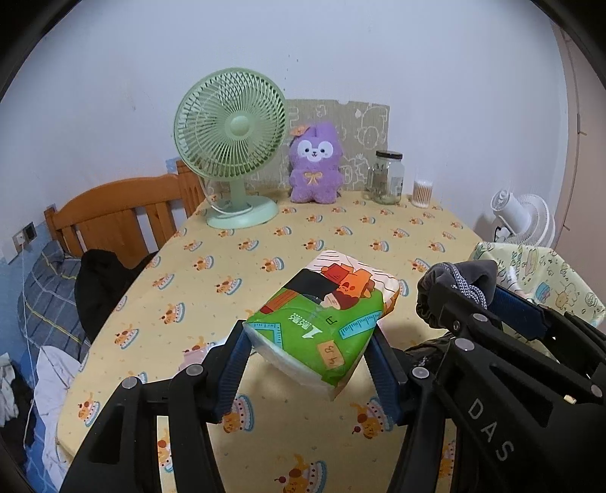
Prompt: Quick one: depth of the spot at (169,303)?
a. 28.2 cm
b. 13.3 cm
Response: a.

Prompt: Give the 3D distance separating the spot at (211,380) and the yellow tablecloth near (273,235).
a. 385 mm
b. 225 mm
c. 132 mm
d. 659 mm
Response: a.

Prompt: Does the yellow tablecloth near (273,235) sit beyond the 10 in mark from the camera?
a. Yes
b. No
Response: a.

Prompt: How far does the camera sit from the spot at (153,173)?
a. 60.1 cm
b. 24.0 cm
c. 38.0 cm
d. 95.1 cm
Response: a.

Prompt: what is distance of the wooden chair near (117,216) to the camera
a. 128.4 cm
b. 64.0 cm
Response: b.

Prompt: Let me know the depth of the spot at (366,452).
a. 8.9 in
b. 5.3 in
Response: b.

